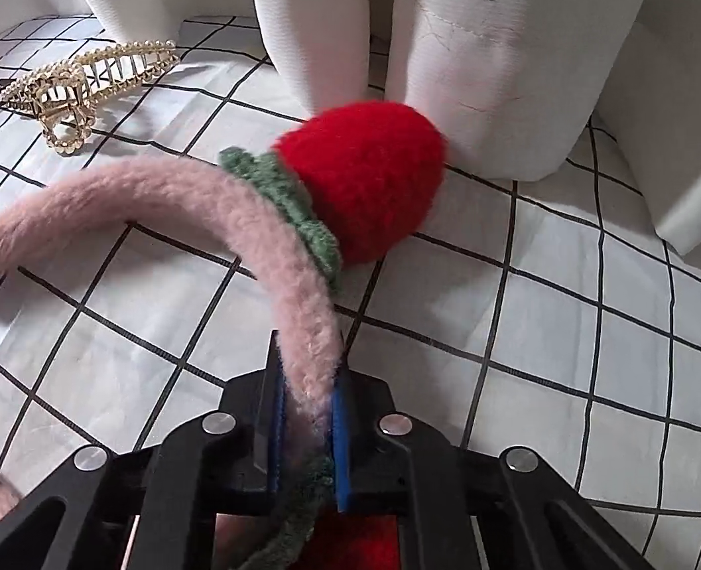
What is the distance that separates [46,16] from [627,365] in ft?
1.655

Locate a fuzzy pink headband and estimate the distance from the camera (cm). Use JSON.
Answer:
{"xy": [170, 204], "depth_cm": 12.3}

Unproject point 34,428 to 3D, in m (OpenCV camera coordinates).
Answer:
(-0.114, 0.057, 0.110)

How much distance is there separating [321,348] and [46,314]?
0.113 metres

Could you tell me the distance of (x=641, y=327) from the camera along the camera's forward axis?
5.88 inches

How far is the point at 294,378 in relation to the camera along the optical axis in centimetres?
10.2

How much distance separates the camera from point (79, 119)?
16.2 cm

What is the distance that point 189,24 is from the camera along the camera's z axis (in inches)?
8.76

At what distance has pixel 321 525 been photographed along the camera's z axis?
0.103m

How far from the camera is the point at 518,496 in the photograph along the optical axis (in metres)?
0.063

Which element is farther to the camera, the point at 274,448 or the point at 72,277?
the point at 72,277

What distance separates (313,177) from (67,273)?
0.353 feet

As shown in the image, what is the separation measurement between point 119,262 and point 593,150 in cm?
24.5

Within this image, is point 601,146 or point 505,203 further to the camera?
point 601,146

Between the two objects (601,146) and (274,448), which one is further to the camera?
(601,146)

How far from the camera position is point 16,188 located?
15.4 cm

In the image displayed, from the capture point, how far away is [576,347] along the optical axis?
0.143 meters

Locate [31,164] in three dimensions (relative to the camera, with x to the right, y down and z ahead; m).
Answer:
(-0.170, -0.062, 0.162)
